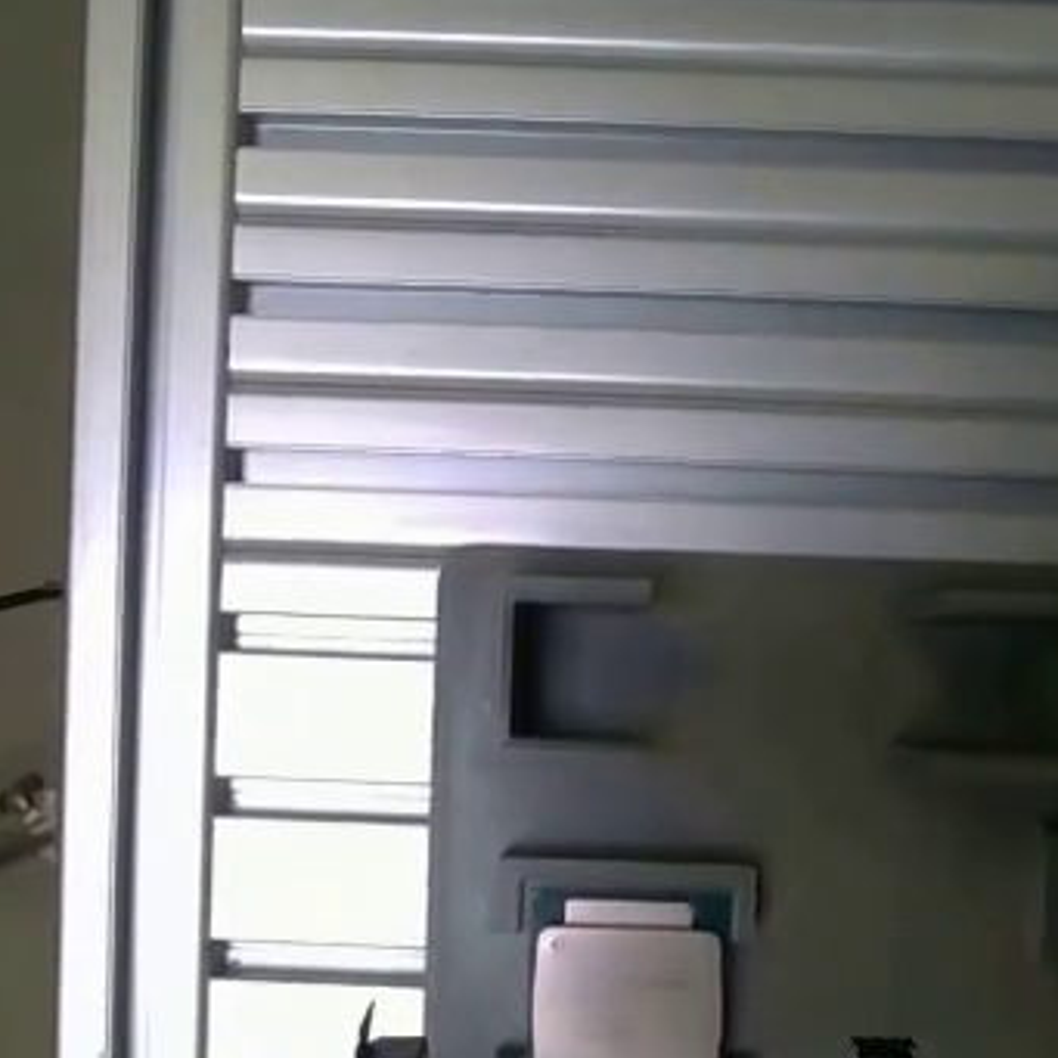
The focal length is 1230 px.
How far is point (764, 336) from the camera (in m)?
0.291
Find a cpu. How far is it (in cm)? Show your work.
Position in the image: (625, 1009)
Endpoints: (535, 1009), (721, 1009)
Size in pixels = 721 - 535 = 186 px
Actual size ≈ 4.2 cm
Depth = focal length × actual size / size in pixels = 1230 × 4.2 / 186 = 27.8 cm
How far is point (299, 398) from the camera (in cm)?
29.2
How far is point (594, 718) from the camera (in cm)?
28.7
